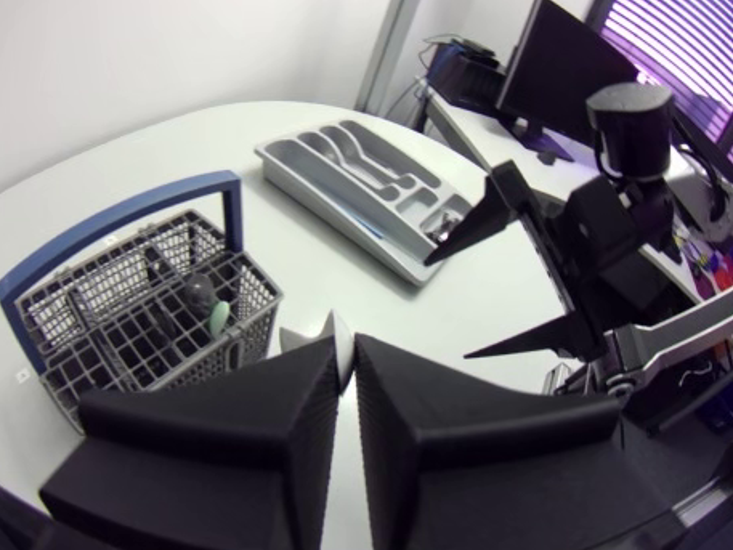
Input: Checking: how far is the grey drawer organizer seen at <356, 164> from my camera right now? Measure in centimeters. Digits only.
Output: 72.2
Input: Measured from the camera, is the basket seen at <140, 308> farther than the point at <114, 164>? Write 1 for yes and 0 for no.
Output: 0
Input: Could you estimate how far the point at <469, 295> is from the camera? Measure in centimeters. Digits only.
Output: 57.6
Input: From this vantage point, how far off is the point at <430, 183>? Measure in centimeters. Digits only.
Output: 72.5
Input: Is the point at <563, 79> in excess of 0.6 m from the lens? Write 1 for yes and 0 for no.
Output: 1
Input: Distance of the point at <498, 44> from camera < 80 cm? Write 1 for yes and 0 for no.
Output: 0
